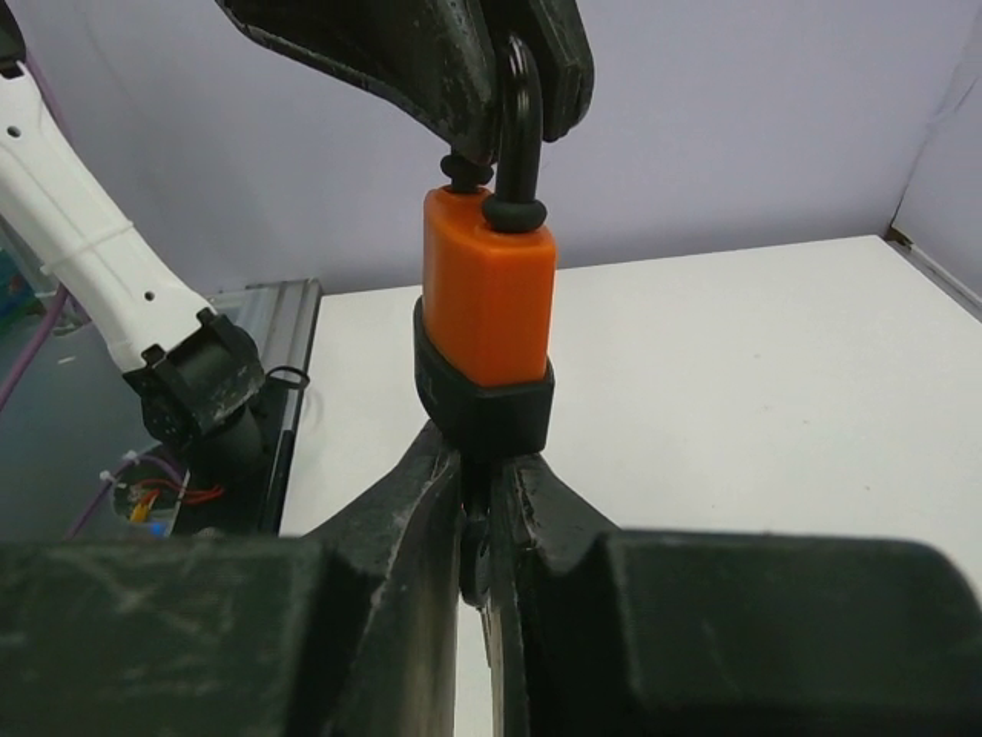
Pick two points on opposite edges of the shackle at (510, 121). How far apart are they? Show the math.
True size ≈ 3.2 cm
Edge pixels: (507, 34), (515, 232)
Size in the image = √((515 - 507)² + (232 - 34)²) = 198 px
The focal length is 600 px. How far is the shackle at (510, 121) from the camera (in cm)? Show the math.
Depth = focal length · true size / size in the image = 600 · 3.2 / 198 = 9.7 cm
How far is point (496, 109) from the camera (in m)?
0.10
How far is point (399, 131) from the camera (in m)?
0.65
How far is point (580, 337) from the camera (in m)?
0.64
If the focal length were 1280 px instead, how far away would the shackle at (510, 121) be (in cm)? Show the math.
Depth = focal length · true size / size in the image = 1280 · 3.2 / 198 = 20.7 cm
